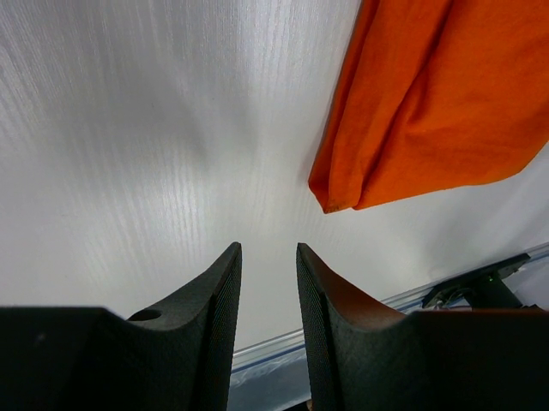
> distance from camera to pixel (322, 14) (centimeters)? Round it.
13 cm
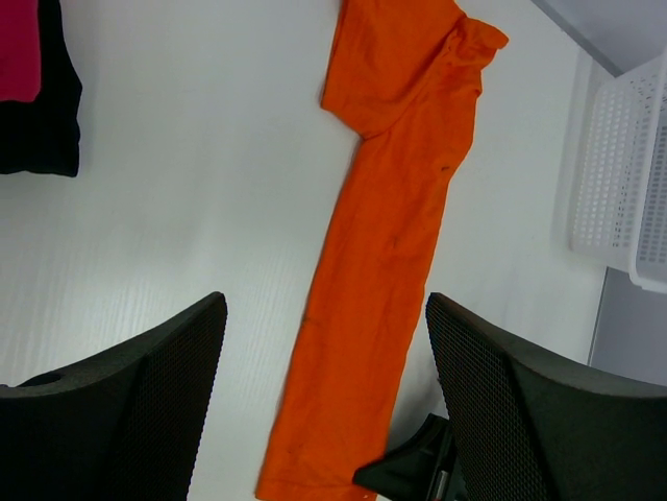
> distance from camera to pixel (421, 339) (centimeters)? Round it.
50 cm
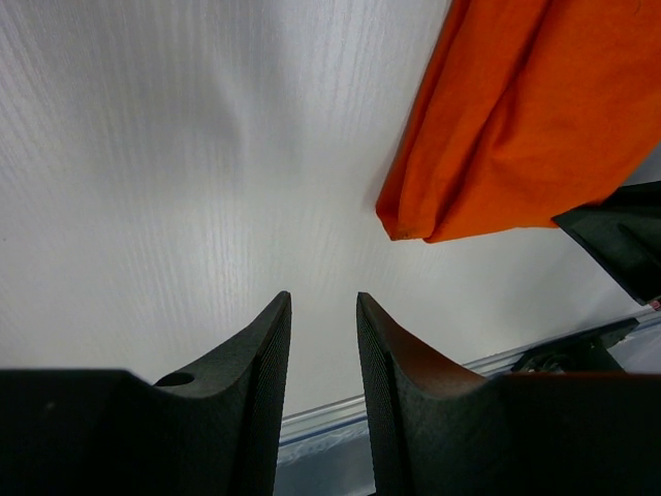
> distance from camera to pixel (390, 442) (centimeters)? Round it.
7 cm
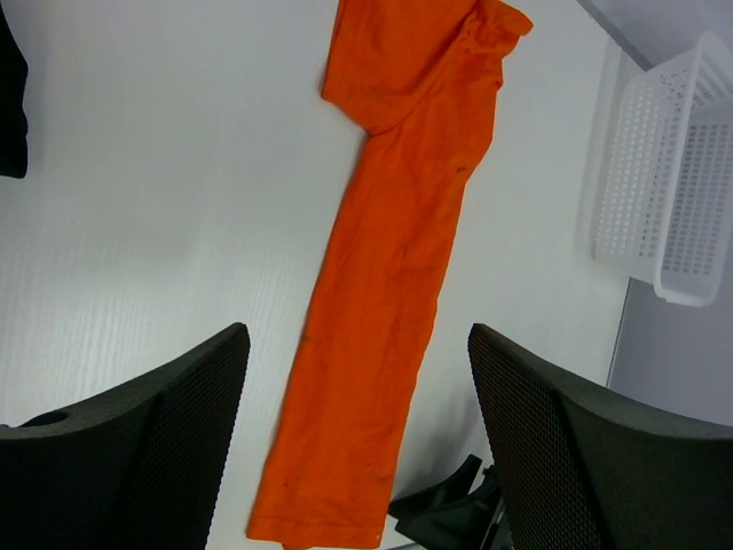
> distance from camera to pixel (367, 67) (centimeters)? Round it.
39 cm
